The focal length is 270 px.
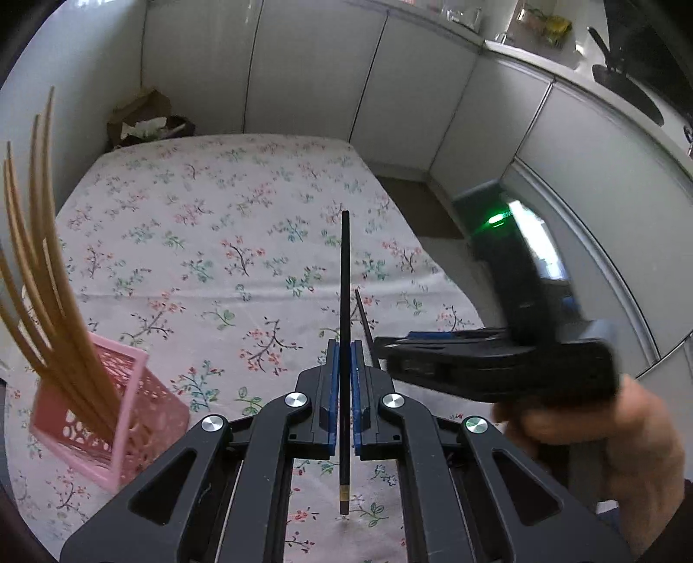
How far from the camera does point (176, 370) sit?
18.6cm

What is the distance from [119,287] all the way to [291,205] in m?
0.246

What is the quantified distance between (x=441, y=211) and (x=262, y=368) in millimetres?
1052

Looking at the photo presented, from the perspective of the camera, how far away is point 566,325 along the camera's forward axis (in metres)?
0.091

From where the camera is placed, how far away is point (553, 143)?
502 mm

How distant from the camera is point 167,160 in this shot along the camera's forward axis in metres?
0.358

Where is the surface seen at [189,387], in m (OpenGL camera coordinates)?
(-0.131, -0.086, -0.182)

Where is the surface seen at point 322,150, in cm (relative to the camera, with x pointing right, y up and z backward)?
(-4.9, 25.7, -46.9)

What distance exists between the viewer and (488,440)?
2.27 inches

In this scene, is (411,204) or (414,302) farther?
(411,204)

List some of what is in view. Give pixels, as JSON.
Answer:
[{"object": "black chopstick", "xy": [344, 303]}, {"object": "pink perforated holder", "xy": [117, 416]}, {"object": "brown paper bag", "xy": [143, 117]}]

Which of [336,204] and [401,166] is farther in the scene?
[401,166]

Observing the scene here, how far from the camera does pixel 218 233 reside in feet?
0.957

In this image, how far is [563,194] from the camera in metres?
0.515

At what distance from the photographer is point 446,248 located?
0.912 metres

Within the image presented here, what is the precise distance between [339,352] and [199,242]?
249 mm

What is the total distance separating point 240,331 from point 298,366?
0.203 ft

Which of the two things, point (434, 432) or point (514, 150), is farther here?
point (514, 150)
